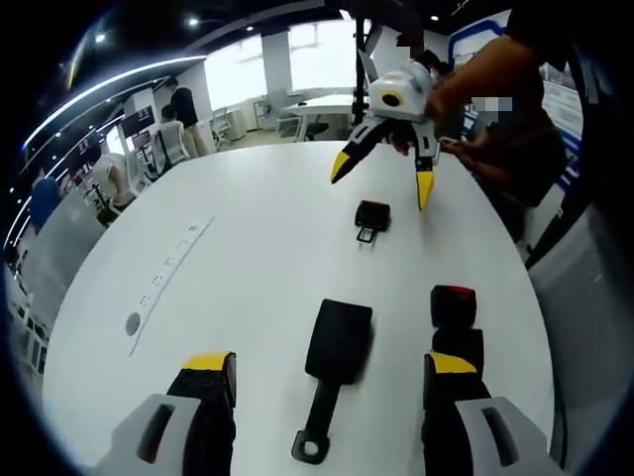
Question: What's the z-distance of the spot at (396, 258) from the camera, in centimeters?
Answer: 26.3 centimeters

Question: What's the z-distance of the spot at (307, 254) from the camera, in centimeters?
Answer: 27.9 centimeters

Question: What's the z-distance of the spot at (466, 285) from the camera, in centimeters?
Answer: 22.3 centimeters

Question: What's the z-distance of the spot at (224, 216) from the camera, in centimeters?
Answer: 36.2 centimeters

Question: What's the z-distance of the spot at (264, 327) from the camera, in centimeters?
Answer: 20.9 centimeters

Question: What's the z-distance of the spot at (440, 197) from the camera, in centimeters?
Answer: 35.9 centimeters

